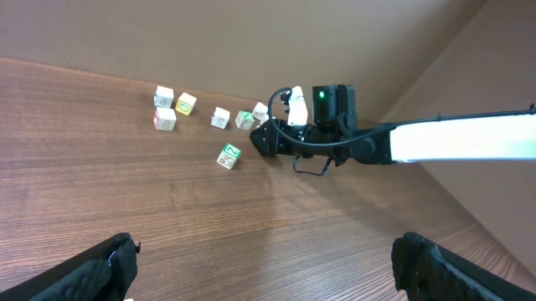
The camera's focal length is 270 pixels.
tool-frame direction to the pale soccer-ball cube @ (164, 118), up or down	Down
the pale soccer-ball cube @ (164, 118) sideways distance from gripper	Left: 18 centimeters
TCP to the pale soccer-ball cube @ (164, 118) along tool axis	38 centimeters
